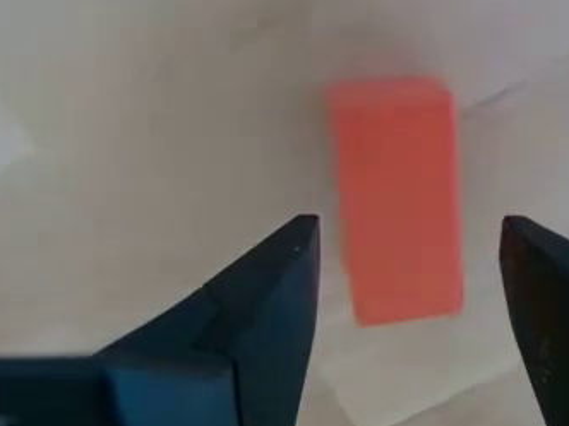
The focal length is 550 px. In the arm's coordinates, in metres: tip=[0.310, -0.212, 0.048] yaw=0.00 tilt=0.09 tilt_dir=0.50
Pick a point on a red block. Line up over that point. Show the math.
Red block: pixel (396, 195)
Going straight down, the gripper lands at: (399, 184)
Gap right in the picture ≈ -0.001 m
Gap up in the picture ≈ -0.003 m
Picture right, in the arm's axes = (cos(yaw), sin(yaw)) = (cos(0.00), sin(0.00)) = (1.000, 0.000)
Picture up, in the arm's axes = (-sin(yaw), cos(yaw)) = (0.000, 1.000)
Move = gap right · picture right + gap up · picture up = -0.001 · (1.000, 0.000) + (-0.003) · (0.000, 1.000) = (-0.001, -0.003) m
New position = tip + move = (0.310, -0.212) + (-0.001, -0.003) = (0.309, -0.215) m
Length of the move = √((-0.001)² + (-0.003)²) = 0.003 m
Lined up before moving (within 0.02 m)? 0.003 < 0.02, so yes
